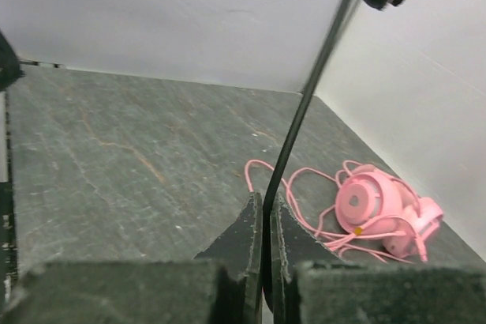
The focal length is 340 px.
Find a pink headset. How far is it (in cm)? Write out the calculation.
Location: (383, 213)
Opposite edges: (287, 200), (440, 220)
Size in the image = √((440 - 287)² + (220 - 200)²) = 154 px
Real size ≈ 22.9 cm
Distance from the camera = focal length × real size / size in the image = 340 × 22.9 / 154 = 50.6 cm
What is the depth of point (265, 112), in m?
0.76
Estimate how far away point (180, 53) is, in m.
0.76
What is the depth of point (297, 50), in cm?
91.5
